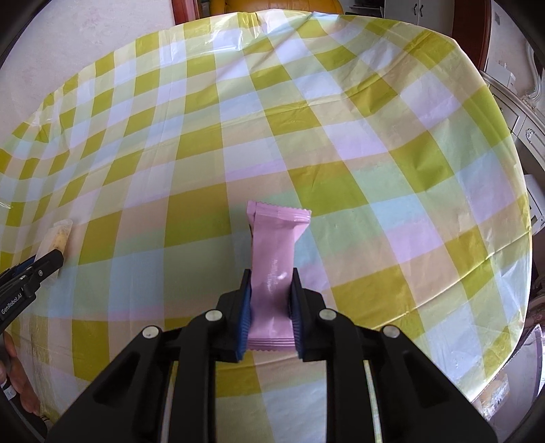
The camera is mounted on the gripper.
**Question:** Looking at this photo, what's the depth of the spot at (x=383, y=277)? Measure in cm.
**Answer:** 12.7 cm.

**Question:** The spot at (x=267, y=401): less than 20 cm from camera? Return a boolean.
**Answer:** True

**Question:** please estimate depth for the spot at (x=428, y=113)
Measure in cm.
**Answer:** 15.5 cm.

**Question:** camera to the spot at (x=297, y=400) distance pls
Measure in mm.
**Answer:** 88 mm.

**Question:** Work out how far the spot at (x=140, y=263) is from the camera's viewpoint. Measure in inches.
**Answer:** 5.5 in.

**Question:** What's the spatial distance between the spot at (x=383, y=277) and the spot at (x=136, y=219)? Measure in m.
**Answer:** 0.210 m.

